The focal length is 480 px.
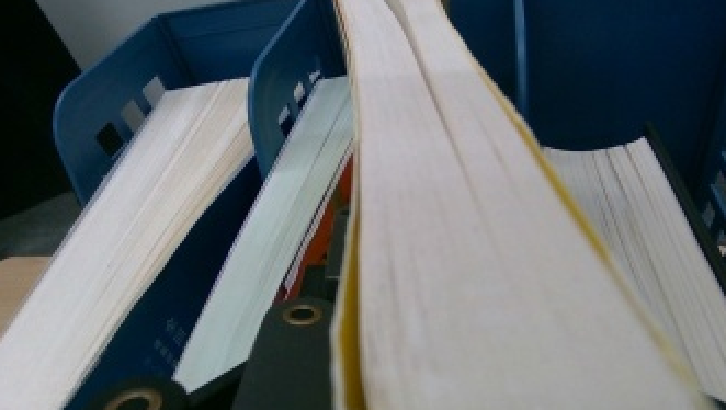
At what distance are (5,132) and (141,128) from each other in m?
1.51

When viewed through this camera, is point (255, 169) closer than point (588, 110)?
Yes

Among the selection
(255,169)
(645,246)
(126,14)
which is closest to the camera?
(645,246)

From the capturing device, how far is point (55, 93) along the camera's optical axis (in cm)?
136.6

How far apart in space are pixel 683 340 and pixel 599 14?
127 millimetres

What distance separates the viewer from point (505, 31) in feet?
0.65

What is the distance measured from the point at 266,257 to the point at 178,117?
10.7cm

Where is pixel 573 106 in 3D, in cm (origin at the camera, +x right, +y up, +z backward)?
(9.4, 4.4, -21.1)

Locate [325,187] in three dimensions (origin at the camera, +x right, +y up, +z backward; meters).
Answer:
(-0.011, 0.005, -0.145)

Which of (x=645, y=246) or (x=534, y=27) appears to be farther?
(x=534, y=27)

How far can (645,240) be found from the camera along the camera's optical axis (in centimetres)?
14.6

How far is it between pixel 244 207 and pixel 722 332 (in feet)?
0.49

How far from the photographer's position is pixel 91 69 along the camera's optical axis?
0.19m

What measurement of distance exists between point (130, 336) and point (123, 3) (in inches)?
60.43

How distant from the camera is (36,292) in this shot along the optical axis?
5.58 inches

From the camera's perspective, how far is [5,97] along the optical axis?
4.262 ft

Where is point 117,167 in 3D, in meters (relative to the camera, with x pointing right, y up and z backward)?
(-0.096, 0.015, -0.187)

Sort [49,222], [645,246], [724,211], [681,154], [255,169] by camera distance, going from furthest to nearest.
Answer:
[49,222] → [681,154] → [724,211] → [255,169] → [645,246]

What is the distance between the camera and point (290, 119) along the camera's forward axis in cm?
17.8

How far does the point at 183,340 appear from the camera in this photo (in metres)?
0.15

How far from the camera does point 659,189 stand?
15.9 cm

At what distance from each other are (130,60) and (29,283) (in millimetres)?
463

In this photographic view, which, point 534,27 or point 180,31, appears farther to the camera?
point 180,31
